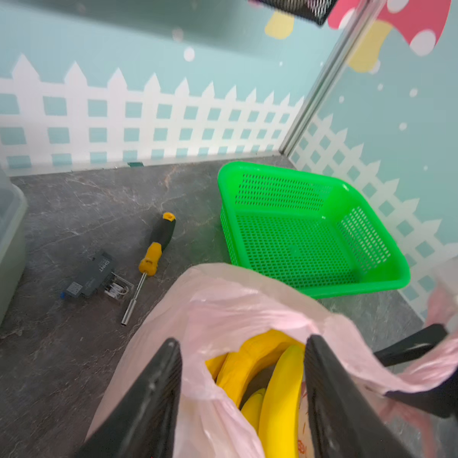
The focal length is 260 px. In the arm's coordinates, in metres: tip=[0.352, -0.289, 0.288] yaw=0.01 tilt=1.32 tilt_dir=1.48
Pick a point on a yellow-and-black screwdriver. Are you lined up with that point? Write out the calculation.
Yellow-and-black screwdriver: at (163, 231)
Going straight down, the gripper lands: below the picture
Error right in the picture: about -0.051 m
Error up in the picture: about 0.266 m
Picture right, in the arm's axes = (cos(yaw), sin(yaw)) = (cos(0.01), sin(0.01)) = (1.000, 0.010)
Picture up, in the arm's axes = (-sin(yaw), cos(yaw)) = (-0.010, 1.000)
Move = error right * picture right + error up * picture up = -0.051 * (1.000, 0.010) + 0.266 * (-0.010, 1.000) = (-0.054, 0.265) m
Target = tip + move = (0.352, -0.289) + (-0.054, 0.265) = (0.298, -0.024) m
Length of the move = sqrt((-0.054)^2 + 0.265^2) = 0.270 m
Lined up (within 0.02 m)? 0.270 >= 0.02, so no
